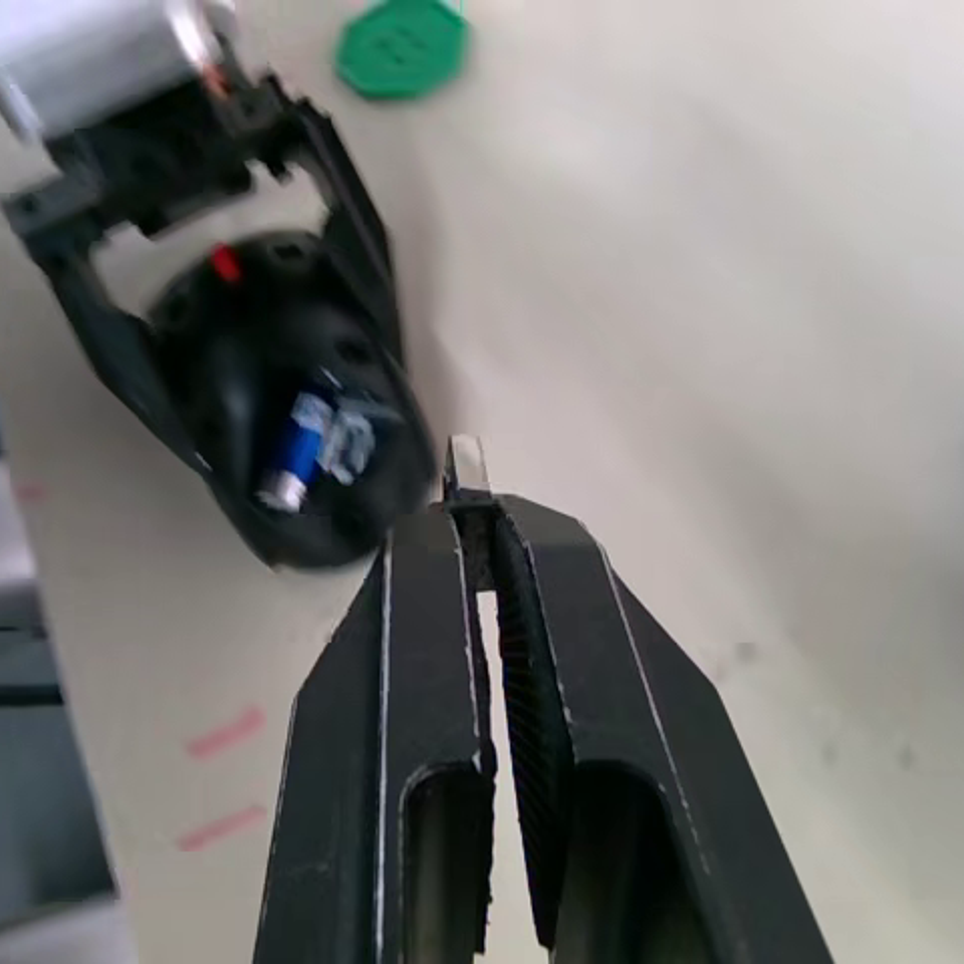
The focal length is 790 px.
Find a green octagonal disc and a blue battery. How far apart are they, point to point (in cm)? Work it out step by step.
Green octagonal disc: at (402, 49), depth ≈ 27.5 cm
Blue battery: at (290, 476), depth ≈ 20.1 cm
Offset across the image ≈ 15.3 cm
Depth offset = 27.5 − 20.1 = 7.4 cm
Total distance = √(offset across the image² + depth offset²) = √(15.3² + 7.4²) = 17.0 cm
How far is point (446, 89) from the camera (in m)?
0.27
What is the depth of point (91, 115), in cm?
18.5
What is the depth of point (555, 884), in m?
0.06
